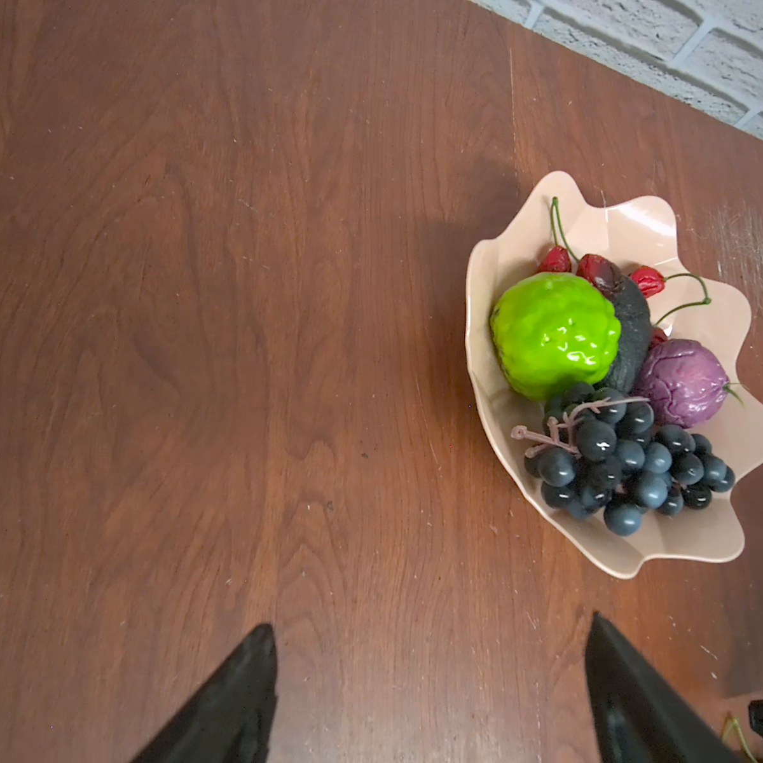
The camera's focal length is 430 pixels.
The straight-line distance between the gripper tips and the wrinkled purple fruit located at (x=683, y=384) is 27 centimetres.
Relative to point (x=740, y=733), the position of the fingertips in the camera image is higher.
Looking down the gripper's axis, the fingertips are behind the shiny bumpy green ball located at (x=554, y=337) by 18 centimetres.
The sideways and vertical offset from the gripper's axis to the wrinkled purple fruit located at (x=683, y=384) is 17 centimetres to the right and 4 centimetres down.
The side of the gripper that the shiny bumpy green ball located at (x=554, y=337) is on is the right.
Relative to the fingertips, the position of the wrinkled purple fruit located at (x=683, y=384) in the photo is higher.
